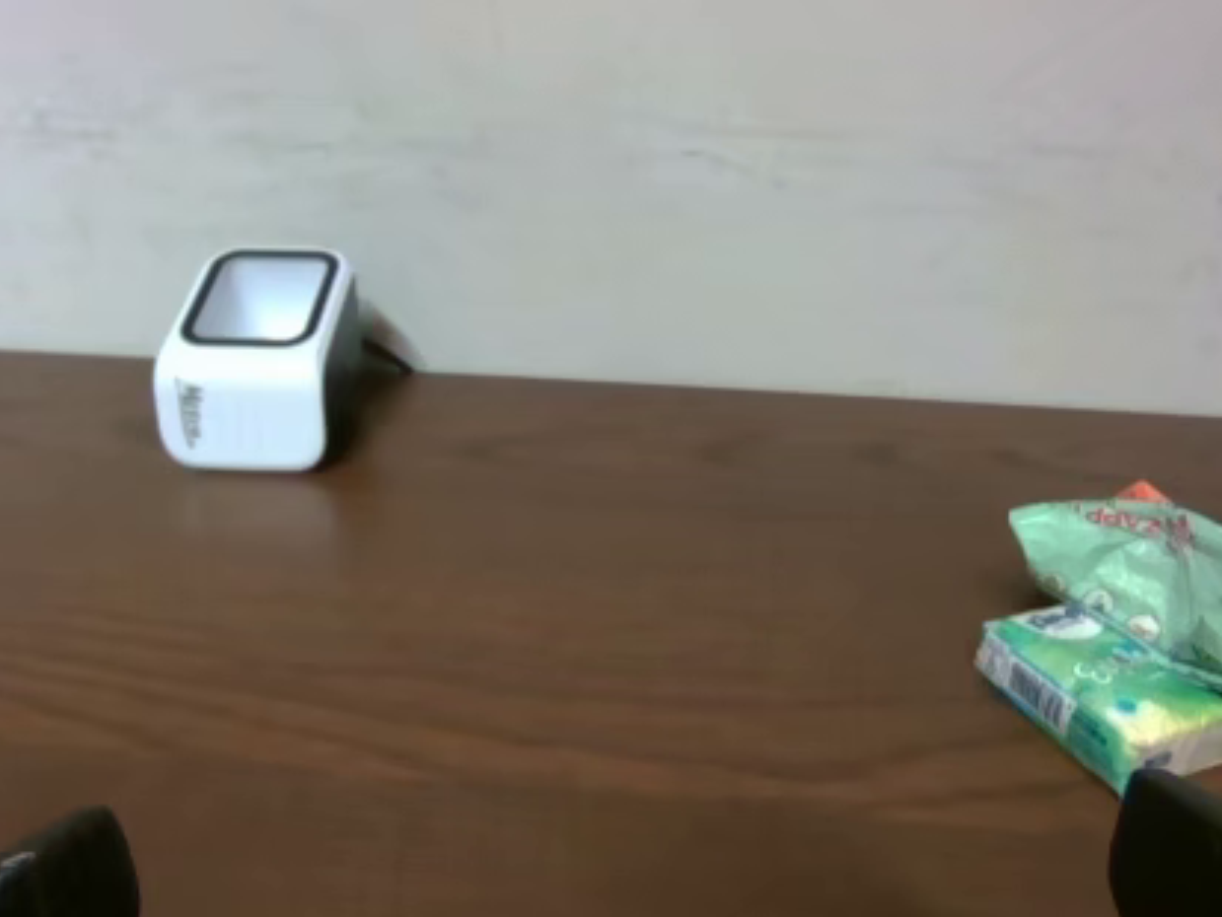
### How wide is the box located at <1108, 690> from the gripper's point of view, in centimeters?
4.5 centimeters.

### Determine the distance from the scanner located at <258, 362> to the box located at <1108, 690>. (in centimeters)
40.4 centimeters.

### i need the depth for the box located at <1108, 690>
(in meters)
0.330 meters.

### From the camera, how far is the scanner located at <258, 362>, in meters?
0.482 meters.

